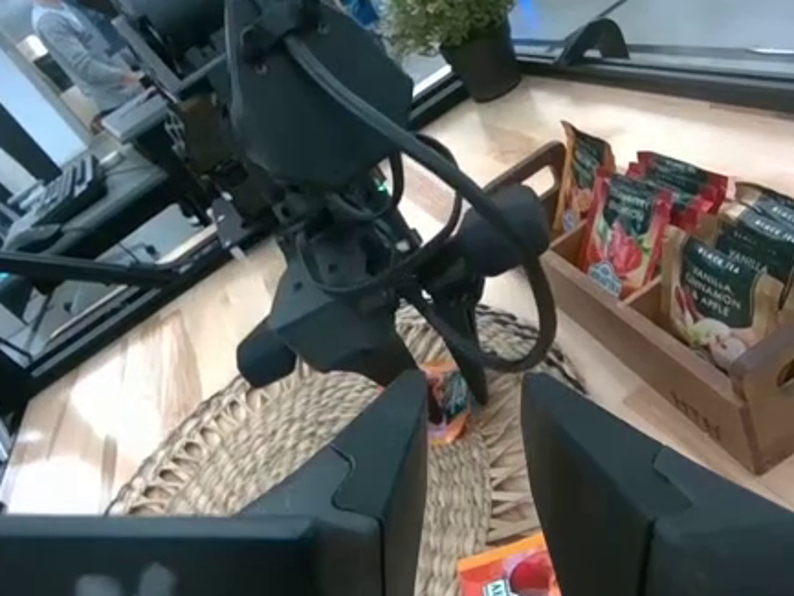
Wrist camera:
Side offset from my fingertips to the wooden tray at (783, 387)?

Right by 13.2 cm.

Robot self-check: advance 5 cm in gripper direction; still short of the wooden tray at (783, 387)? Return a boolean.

True

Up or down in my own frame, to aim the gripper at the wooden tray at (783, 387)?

Down.

